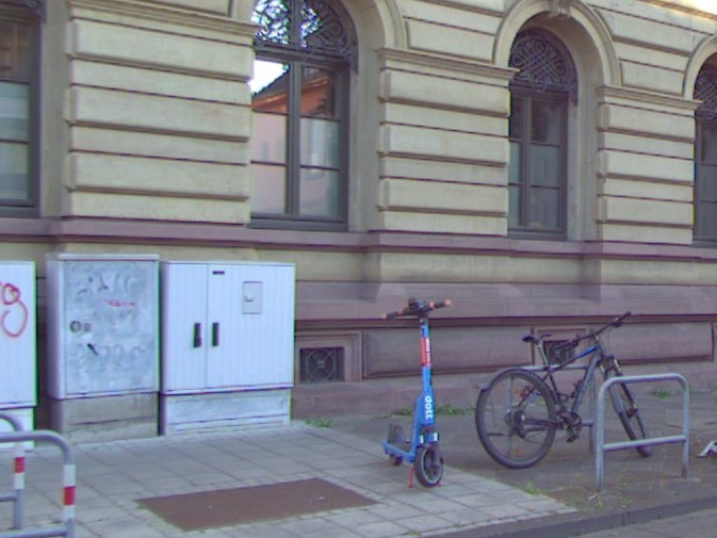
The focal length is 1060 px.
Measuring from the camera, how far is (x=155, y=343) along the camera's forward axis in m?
9.20

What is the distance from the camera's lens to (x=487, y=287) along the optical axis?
1145 cm

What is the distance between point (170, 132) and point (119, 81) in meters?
0.58

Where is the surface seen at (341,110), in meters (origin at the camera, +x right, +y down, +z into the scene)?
(-0.14, -1.61, 11.39)

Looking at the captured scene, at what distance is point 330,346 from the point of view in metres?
10.7

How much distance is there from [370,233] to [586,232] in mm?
3126

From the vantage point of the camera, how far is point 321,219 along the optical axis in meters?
11.2

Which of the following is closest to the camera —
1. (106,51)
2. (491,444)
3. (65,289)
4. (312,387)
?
(491,444)

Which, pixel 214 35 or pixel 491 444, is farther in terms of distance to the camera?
pixel 214 35

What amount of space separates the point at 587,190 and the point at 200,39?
5.02 metres

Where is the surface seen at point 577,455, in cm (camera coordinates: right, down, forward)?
(172, 141, 813)

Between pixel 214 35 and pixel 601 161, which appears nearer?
pixel 214 35

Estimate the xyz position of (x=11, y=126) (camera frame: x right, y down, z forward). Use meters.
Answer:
(-2.90, -1.18, 9.92)

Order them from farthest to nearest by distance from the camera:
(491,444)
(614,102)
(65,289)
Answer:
(614,102) → (65,289) → (491,444)

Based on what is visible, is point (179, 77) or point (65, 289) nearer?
point (65, 289)

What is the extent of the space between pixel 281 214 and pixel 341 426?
2.48 meters

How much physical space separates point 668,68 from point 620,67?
32.4 inches

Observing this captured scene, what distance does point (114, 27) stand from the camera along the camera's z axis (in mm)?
9630

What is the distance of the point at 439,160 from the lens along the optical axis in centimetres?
1125

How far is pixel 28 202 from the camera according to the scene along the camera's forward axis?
9911mm

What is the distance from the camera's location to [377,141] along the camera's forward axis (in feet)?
36.1

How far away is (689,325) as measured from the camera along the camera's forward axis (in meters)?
12.9

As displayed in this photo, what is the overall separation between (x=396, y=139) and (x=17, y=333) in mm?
4090
